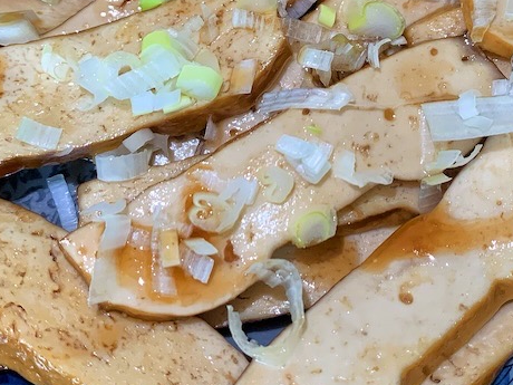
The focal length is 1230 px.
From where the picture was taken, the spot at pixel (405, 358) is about 22.8 cm away.
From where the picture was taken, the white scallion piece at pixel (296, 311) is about 23.4 cm away.
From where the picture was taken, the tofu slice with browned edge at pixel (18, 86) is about 25.4 cm away.
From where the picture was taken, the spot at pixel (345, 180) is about 24.2 cm away.
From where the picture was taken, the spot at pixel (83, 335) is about 23.4 cm away.
